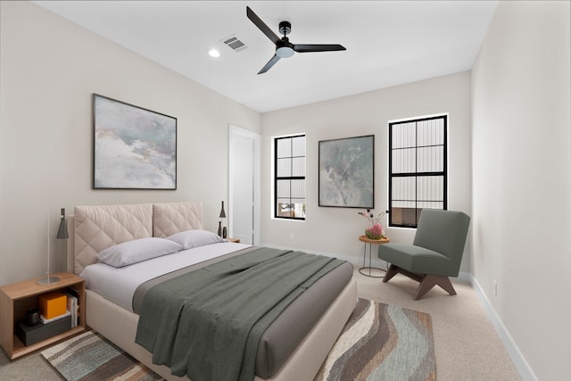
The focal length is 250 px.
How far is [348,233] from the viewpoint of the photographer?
174 inches

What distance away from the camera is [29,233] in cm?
229

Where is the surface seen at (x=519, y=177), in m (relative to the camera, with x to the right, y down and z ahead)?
(1.69, -0.10, 1.83)

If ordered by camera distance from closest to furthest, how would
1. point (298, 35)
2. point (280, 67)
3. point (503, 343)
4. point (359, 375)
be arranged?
point (359, 375)
point (503, 343)
point (298, 35)
point (280, 67)

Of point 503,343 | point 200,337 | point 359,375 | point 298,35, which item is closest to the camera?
point 200,337

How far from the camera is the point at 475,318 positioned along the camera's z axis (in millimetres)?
2535

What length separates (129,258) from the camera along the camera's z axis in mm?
2322

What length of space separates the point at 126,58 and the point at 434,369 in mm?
4258

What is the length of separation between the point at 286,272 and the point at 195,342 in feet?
2.84

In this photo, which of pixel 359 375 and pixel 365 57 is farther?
pixel 365 57

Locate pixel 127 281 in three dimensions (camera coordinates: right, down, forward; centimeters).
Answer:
(-123, 71, 197)

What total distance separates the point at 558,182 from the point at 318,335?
1635 mm

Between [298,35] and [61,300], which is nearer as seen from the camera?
[61,300]

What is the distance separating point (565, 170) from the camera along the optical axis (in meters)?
1.28

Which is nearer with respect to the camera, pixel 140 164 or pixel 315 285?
pixel 315 285

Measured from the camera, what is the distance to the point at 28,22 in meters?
2.26

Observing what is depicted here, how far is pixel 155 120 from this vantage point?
3.32 metres

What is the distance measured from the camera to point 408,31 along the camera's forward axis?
2689 mm

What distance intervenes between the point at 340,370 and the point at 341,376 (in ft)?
0.16

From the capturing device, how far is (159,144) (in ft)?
11.0

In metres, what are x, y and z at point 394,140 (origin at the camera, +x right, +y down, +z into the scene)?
(1.79, -0.82, 4.16)

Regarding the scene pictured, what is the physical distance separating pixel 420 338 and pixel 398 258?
1107 millimetres

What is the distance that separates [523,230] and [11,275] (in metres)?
4.08
